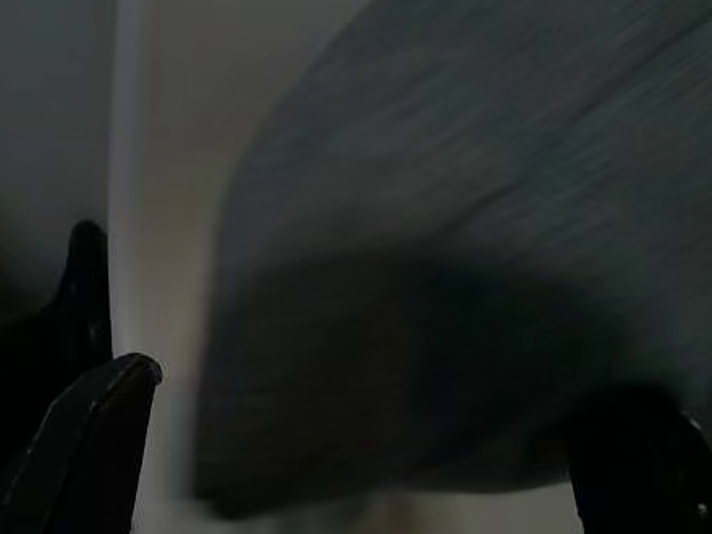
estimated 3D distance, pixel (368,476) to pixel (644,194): 2.2 in
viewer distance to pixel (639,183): 3.4 in
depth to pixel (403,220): 3.3 in
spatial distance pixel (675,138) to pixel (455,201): 1.2 in
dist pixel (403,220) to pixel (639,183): 1.2 in
